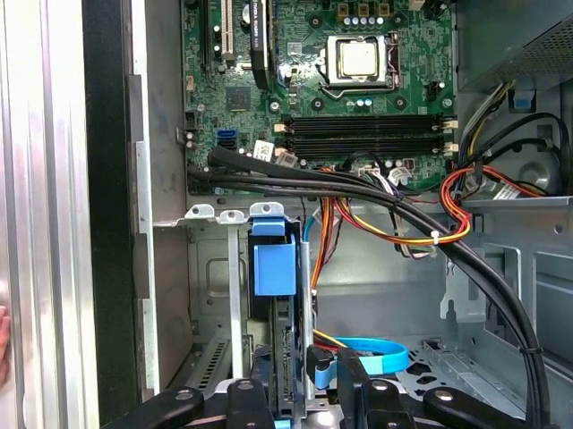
As seen in the photo, which lies farther from the camera: the point at (9, 202) or the point at (136, 161)?

the point at (9, 202)

How far does the disk seen at (273, 267) lie from the point of view of this shot? No need to be exact.

7 inches

Is it the point at (177, 161) or the point at (538, 222) that's closer to the camera?

the point at (538, 222)

Estimate how far the point at (538, 222) lies from the point at (136, 161) in the physical scene. No need to be exact.

9 inches

What's the distance from my viewpoint to the point at (281, 63)? No need to be exact.

13 inches

I'd like the distance from the camera to the point at (429, 94). No need to be exact.

12 inches

Measure the straight-line distance from the disk seen at (273, 267) to the point at (9, 202). No need to be exact.

12 inches

